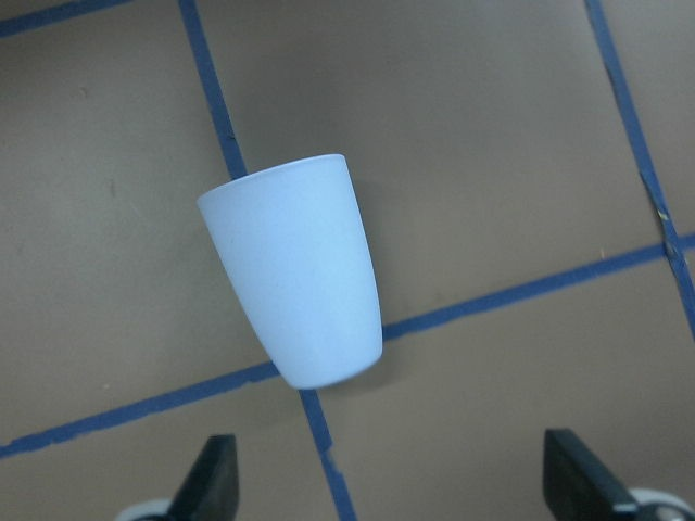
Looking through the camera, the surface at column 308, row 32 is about 30.5 cm away.
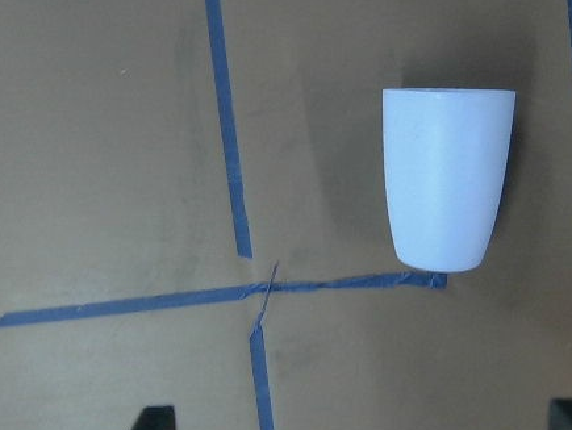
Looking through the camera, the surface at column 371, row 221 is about 41.7 cm away.
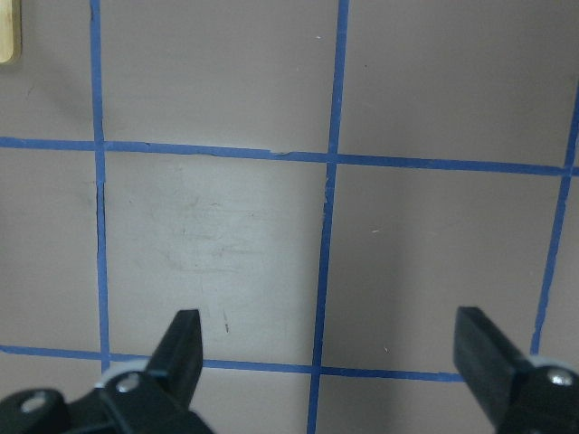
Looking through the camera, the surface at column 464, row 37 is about 40.6 cm away.
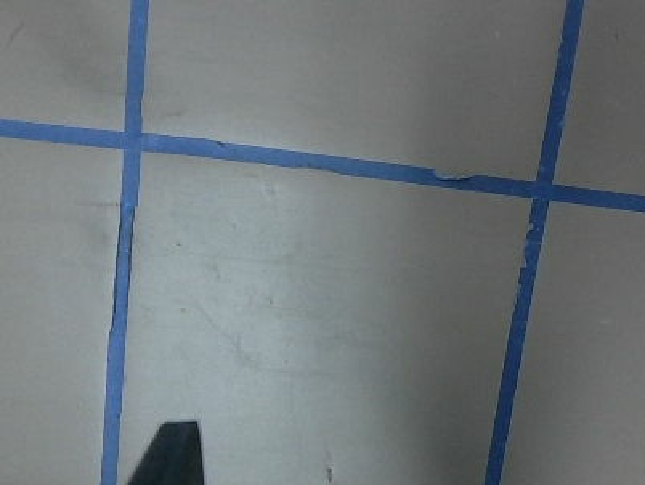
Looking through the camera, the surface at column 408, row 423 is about 45.9 cm away.
